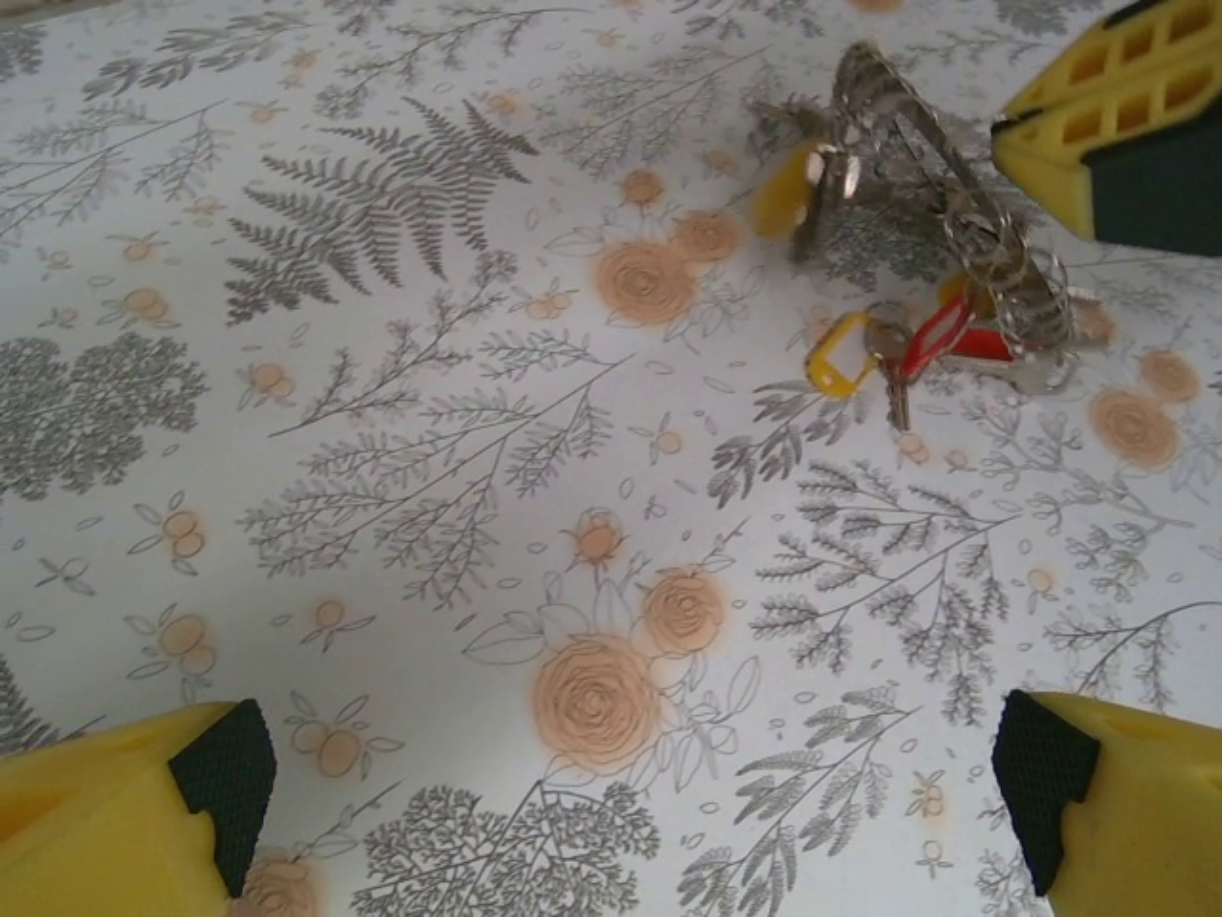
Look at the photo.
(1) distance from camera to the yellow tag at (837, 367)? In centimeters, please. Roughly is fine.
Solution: It's 31 centimeters away.
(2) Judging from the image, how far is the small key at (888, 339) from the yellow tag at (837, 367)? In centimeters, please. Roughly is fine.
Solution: Roughly 3 centimeters.
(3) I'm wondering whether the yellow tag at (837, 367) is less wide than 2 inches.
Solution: Yes
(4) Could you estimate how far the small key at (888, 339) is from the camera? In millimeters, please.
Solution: 318 millimeters.
